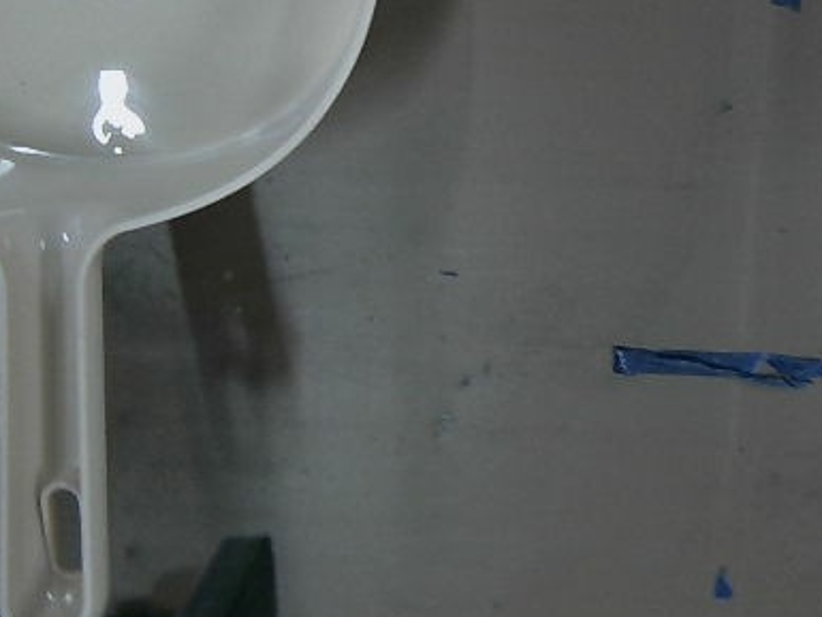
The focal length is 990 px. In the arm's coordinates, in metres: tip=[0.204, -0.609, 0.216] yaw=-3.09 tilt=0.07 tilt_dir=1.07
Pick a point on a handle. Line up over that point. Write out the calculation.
Handle: pixel (54, 517)
Going straight down, the gripper lands at: (551, 265)
Gap right in the picture ≈ -0.155 m
Gap up in the picture ≈ -0.059 m
Picture right, in the arm's axes = (cos(yaw), sin(yaw)) = (cos(-3.09), sin(-3.09)) = (-0.999, -0.052)
Picture up, in the arm's axes = (-sin(yaw), cos(yaw)) = (0.052, -0.999)
Move = gap right × picture right + gap up × picture up = -0.155 × (-0.999, -0.052) + (-0.059) × (0.052, -0.999) = (0.152, 0.067) m
Target = tip + move = (0.204, -0.609) + (0.152, 0.067) = (0.356, -0.542) m
Distance to move = √(0.152² + 0.067²) = 0.166 m
Already lined up (within 0.02 m)? 0.166 ≥ 0.02, so no
